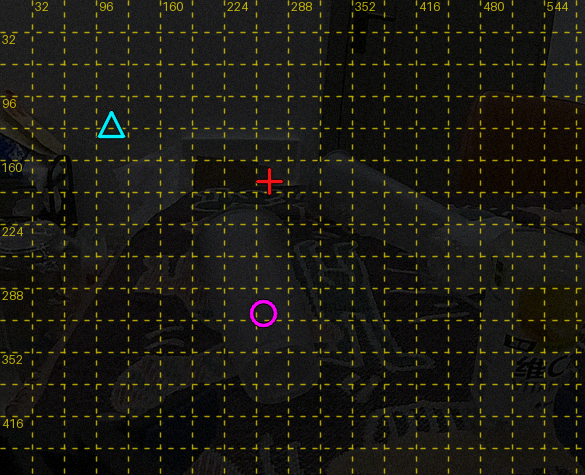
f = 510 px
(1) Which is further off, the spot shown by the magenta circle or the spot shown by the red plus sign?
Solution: The spot shown by the red plus sign.
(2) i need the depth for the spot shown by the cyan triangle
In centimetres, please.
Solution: ~189 centimeters.
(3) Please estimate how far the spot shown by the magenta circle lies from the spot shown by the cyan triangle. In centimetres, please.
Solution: ~177 centimeters.
